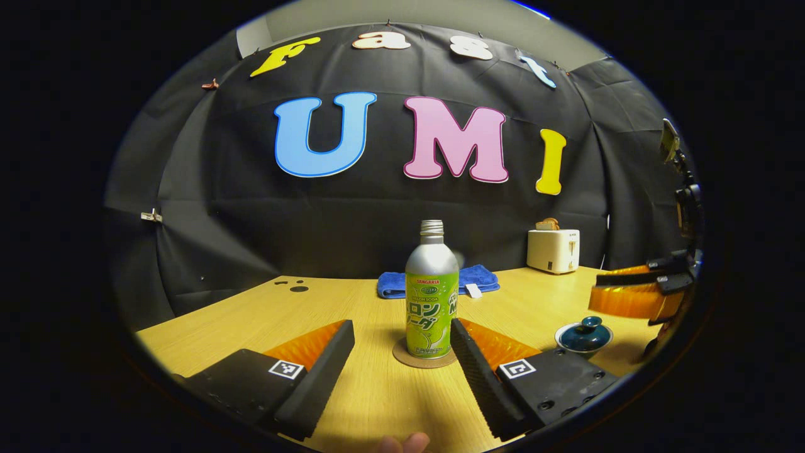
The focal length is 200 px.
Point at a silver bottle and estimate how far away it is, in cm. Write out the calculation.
Location: (431, 296)
Edges: (405, 290), (458, 290)
Size in pixels = 458 − 405 = 53 px
Physical size ≈ 5.6 cm
Distance = focal length × physical size / size in pixels = 200 × 5.6 / 53 = 21.1 cm
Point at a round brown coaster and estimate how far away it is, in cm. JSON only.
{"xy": [424, 360], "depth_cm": 19.8}
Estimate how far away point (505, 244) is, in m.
0.660
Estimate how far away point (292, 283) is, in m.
0.502
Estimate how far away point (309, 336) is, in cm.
10.3
